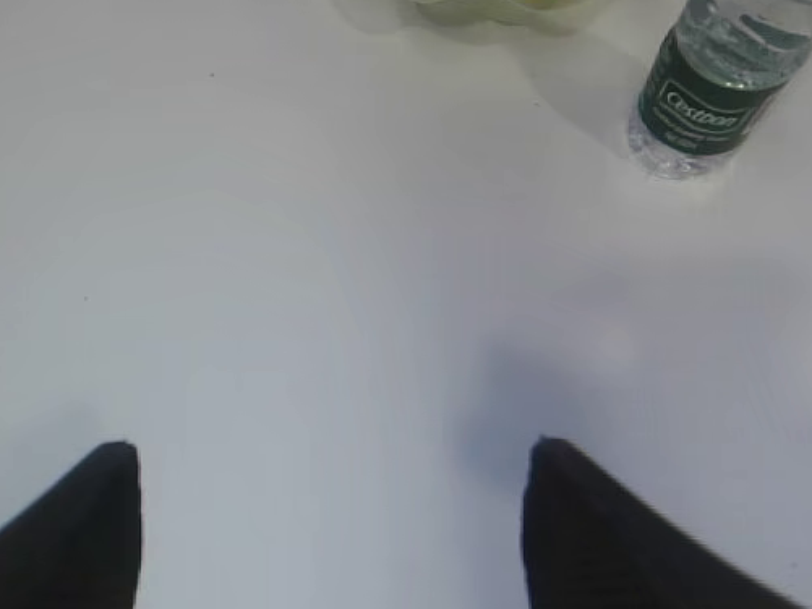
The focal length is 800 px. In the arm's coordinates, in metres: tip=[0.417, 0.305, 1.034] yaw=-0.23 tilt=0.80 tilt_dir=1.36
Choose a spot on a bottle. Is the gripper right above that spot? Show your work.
Bottle: at (756, 18)
Where the gripper would land: (331, 602)
Error right in the picture ≈ 0.180 m
Error up in the picture ≈ 0.230 m
Picture right, in the arm's axes = (cos(yaw), sin(yaw)) = (cos(-0.23), sin(-0.23)) = (0.974, -0.228)
Picture up, in the arm's axes = (-sin(yaw), cos(yaw)) = (0.228, 0.974)
Move = error right · picture right + error up · picture up = 0.180 · (0.974, -0.228) + 0.230 · (0.228, 0.974) = (0.228, 0.183) m
New position = tip + move = (0.417, 0.305) + (0.228, 0.183) = (0.645, 0.488) m
Distance to move = √(0.228² + 0.183²) = 0.292 m
Lined up (within 0.02 m)? 0.292 ≥ 0.02, so no
